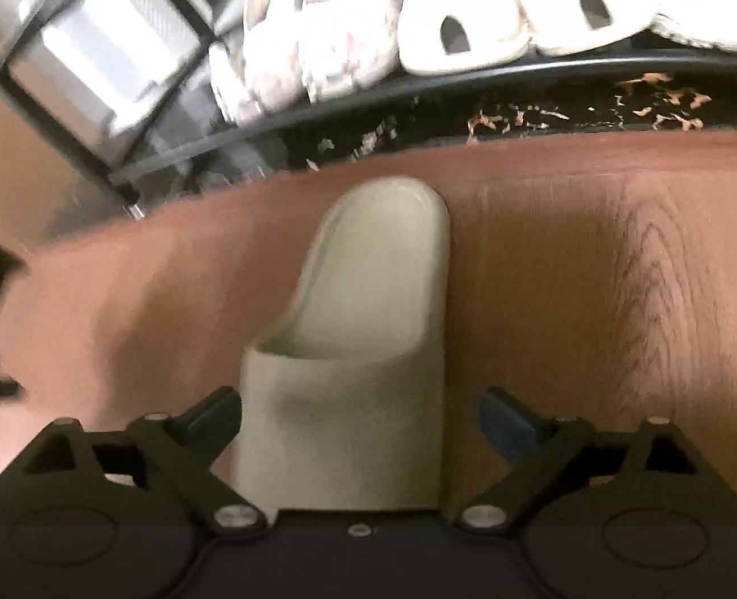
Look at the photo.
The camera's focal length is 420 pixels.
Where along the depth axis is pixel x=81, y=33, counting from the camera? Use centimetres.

Its depth is about 52 cm.

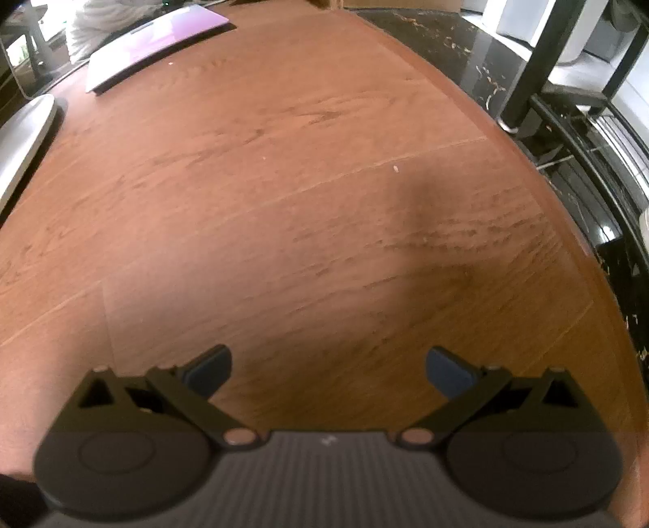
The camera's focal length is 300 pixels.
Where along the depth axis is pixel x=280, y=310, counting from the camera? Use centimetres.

Its depth is about 18 cm.

